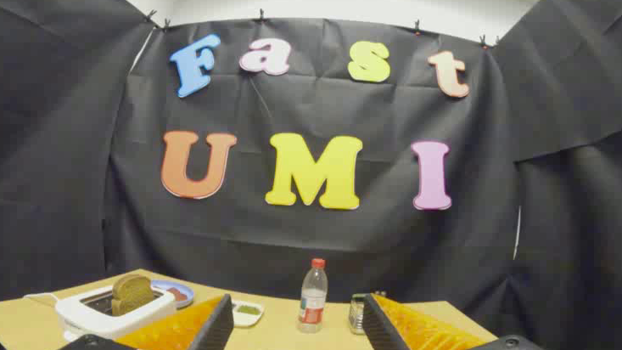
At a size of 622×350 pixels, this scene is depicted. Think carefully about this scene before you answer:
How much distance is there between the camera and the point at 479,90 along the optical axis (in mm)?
1012

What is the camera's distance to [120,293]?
297 millimetres

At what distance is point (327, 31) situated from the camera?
115.7 centimetres

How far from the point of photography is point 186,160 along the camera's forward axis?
1036 millimetres

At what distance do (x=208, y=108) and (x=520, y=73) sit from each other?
4.670 feet

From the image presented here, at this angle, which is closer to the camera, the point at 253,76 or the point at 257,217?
the point at 257,217

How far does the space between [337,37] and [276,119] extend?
567 millimetres

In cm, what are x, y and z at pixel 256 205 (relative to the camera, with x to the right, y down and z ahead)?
(-20.6, 13.1, 102.4)

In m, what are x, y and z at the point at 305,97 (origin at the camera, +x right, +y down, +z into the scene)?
(-0.024, -0.370, 1.097)

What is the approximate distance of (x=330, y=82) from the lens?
3.639 ft

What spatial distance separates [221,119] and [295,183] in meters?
0.440

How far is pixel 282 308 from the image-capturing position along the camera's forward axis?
76.2cm

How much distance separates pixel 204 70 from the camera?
1.110 metres

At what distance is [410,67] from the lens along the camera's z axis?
1111mm

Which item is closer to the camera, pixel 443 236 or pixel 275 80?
pixel 443 236

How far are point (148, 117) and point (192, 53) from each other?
16.67 inches
